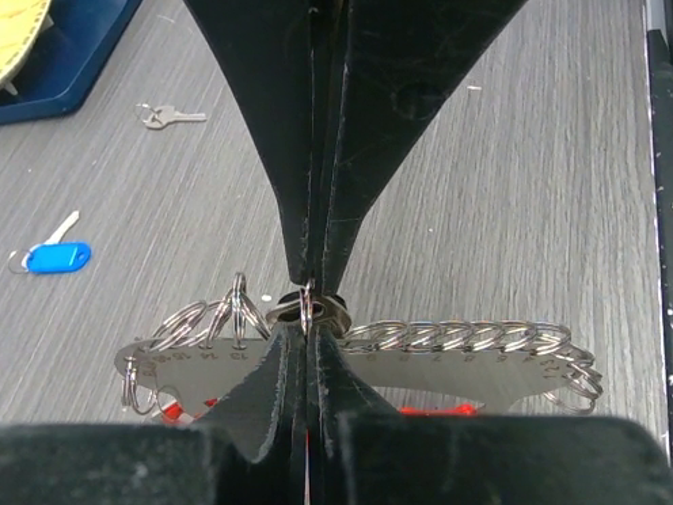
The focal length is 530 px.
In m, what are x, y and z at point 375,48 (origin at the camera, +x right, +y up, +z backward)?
(0.006, 0.029, -0.078)

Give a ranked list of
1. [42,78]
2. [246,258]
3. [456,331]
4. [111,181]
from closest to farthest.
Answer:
[456,331], [246,258], [111,181], [42,78]

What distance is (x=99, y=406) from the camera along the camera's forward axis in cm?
28.0

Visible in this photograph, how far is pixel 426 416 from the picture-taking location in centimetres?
3.5

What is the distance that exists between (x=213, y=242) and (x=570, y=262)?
0.199m

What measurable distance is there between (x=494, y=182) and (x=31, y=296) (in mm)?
297

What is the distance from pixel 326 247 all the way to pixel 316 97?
0.152ft

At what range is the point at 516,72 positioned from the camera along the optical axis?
340 mm

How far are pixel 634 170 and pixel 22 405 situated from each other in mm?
357

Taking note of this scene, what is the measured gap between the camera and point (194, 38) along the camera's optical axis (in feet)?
1.510

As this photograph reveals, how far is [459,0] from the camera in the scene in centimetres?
6.6

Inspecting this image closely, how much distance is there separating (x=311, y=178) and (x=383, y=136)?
0.020 metres

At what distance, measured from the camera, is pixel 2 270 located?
360 mm

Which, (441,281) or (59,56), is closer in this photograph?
(441,281)

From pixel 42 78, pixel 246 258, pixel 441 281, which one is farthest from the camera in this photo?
pixel 42 78

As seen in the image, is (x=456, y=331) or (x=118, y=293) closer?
(x=456, y=331)

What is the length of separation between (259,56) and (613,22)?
13.26 inches

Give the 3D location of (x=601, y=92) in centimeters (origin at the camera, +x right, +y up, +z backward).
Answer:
(15.2, 9.1, -31.3)

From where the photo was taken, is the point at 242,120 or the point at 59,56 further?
the point at 59,56

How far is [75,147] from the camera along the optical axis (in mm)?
419

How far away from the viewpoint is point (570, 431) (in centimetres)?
3.4

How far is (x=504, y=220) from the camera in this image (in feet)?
0.924

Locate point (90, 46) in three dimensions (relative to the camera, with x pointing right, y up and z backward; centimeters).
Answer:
(-22.9, 19.1, -49.1)
